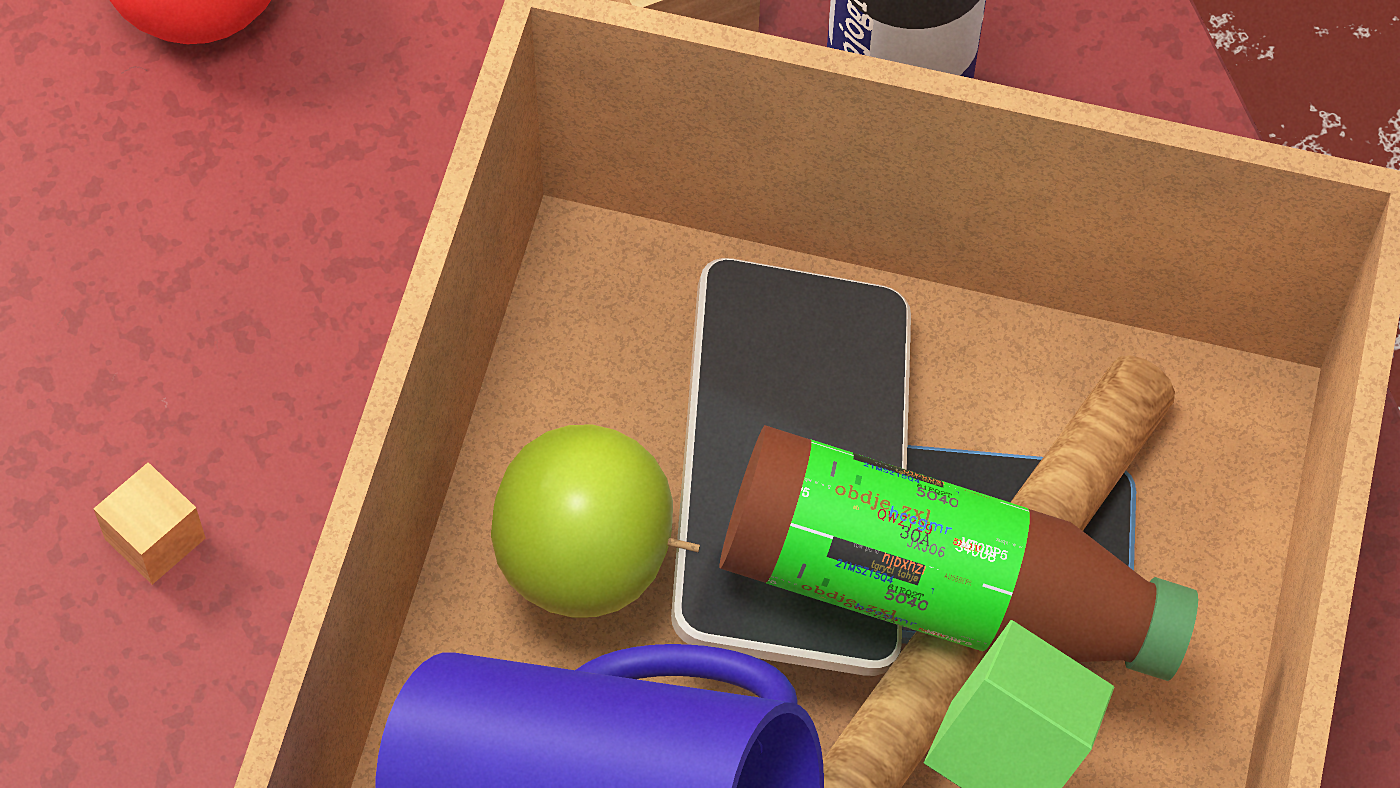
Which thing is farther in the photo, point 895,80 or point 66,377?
point 66,377

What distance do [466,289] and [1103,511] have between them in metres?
0.228

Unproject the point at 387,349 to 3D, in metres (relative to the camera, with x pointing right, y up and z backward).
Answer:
(-0.096, 0.014, -0.941)

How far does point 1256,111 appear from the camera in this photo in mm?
1935

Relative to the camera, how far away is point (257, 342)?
3.538 feet

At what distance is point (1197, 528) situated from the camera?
3.429ft

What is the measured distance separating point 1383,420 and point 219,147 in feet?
1.399

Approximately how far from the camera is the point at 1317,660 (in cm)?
89.6

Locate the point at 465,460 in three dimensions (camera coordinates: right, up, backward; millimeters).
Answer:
(-80, -23, -1054)

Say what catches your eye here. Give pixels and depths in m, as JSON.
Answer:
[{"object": "cube", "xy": [1020, 717], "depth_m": 0.875}]

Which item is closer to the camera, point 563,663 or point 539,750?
point 539,750

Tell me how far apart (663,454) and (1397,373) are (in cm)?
90.3

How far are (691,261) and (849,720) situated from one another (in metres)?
0.182

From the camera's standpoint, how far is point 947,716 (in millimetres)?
907

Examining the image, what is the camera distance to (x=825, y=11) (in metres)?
1.146

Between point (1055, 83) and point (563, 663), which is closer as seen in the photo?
point (563, 663)

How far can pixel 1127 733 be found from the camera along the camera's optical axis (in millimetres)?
1010

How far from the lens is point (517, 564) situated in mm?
969
